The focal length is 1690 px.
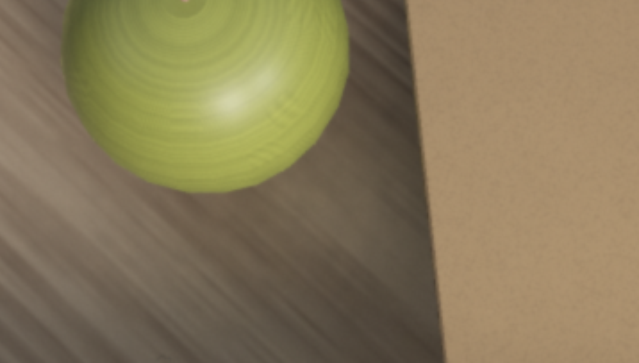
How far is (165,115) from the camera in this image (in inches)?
17.74

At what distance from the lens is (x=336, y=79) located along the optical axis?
471 mm

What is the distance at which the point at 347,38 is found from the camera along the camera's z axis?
47.8 cm

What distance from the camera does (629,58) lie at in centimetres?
45.2

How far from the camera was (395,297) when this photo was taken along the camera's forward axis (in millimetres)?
498
